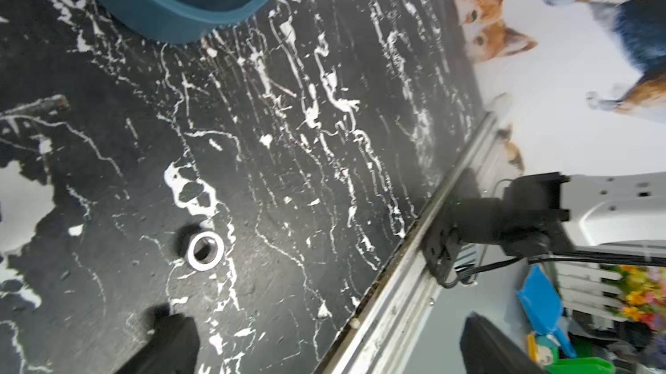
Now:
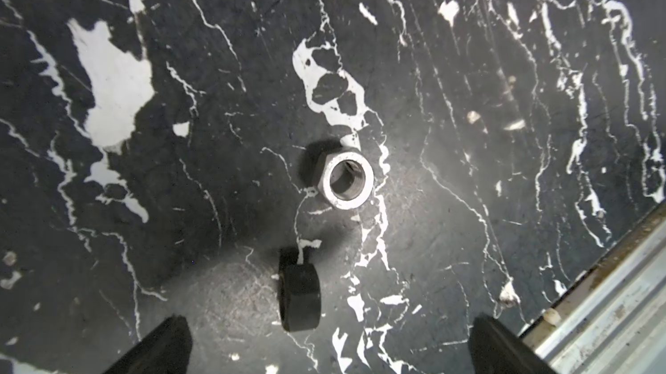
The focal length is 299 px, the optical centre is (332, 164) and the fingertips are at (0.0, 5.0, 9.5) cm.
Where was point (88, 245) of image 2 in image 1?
out of view
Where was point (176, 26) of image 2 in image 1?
[77, 160]
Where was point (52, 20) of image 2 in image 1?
out of view
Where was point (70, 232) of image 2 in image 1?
out of view
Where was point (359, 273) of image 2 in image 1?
[217, 317]
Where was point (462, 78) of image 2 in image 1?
[278, 178]
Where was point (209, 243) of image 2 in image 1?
[95, 314]
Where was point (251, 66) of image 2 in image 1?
[133, 181]
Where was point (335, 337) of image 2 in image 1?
[200, 372]
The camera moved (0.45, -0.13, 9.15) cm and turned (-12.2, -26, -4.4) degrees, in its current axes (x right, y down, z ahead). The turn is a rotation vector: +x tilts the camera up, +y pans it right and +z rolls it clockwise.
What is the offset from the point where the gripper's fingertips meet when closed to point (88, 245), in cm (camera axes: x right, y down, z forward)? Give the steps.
Same point in image 1: out of view, so can't triangulate
Depth by eye ≈ 11.0 cm
Right of the camera ≈ -9.0 cm
Down from the camera ≈ 2.8 cm
Offset = (right, down, depth) - fingertips = (-9.0, 2.8, 11.0) - (0.0, 5.0, 9.5) = (-9.0, -2.2, 1.5) cm
Between the fingers? no
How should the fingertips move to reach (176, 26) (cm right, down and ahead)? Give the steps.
Same point in image 1: (77, 160)
Lens distortion: small
Corrected for the turn = (77, 160) rotated by (12.2, 26, 4.4) degrees = (254, 91)
Parallax in x = 254 - 176 = 78 px
Pixels from centre = 254 - 332 = -78 px
Depth = (focal length · move right - pixels from centre · move ahead) / parallax = (299 · 0.45 - (-78) · 9.15) / 78 = (134.55 - (-713.7)) / 78 = 848.25 / 78 = 10.9 cm
Right of the camera ≈ -5.7 cm
Down from the camera ≈ -4.7 cm
Offset = (right, down, depth) - fingertips = (-5.7, -4.7, 10.9) - (0.0, 5.0, 9.5) = (-5.7, -9.7, 1.4) cm
Between the fingers? no
